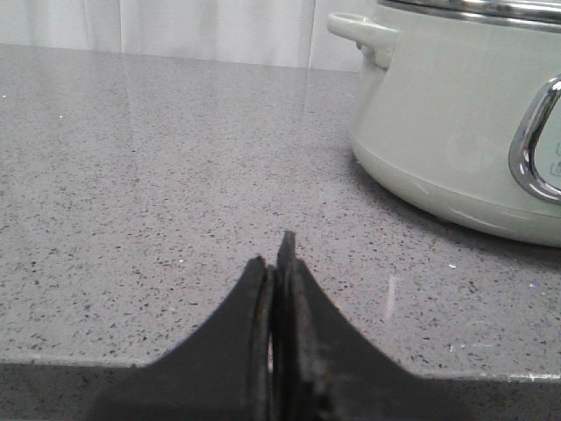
Q1. I'd like to know how much farther pixel [388, 157] is than pixel [64, 359] from where the camera is. In m, please.
A1. 0.115 m

Q2. Give the range difference of pixel [243, 161] relative to pixel [111, 209]. In m, please.
A2. 0.087 m

Q3. Tell me the distance from the camera to pixel [252, 139]. In m, please.
A3. 0.424 m

